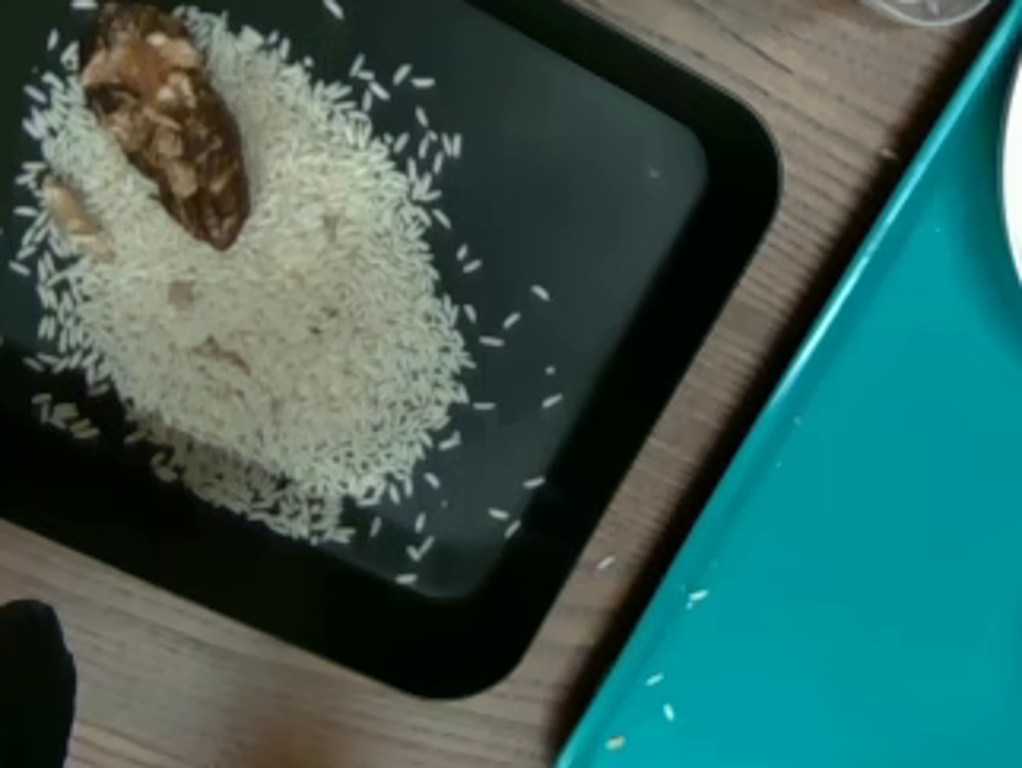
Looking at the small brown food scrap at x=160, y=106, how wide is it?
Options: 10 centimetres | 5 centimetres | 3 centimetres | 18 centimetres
3 centimetres
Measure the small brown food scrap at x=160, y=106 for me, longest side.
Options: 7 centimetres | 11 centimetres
7 centimetres
